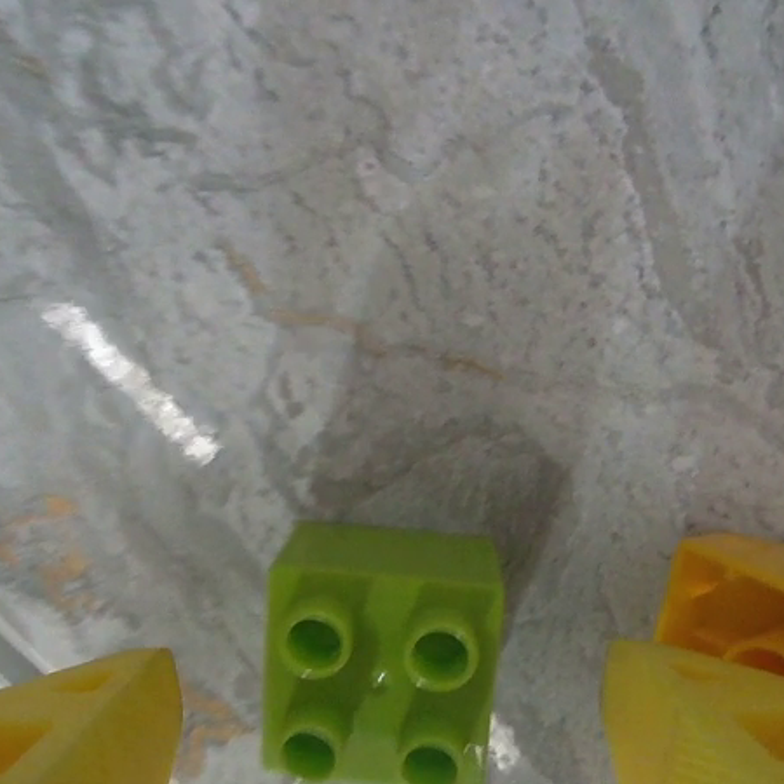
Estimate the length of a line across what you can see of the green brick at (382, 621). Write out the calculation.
Real span: about 3.5 cm
Opposite edges: (368, 782), (391, 531)
Span in the image = sqrt((391 - 368)^2 + (782 - 531)^2) = 252 px
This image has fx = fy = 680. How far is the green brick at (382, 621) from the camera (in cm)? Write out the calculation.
Depth = focal length * real span / span in the image = 680 * 3.5 / 252 = 9.4 cm
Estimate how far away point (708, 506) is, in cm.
10.4
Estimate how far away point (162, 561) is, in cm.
11.2
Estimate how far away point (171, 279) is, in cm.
10.4
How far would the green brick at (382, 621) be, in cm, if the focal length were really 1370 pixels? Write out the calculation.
Depth = focal length * real span / span in the image = 1370 * 3.5 / 252 = 19.0 cm
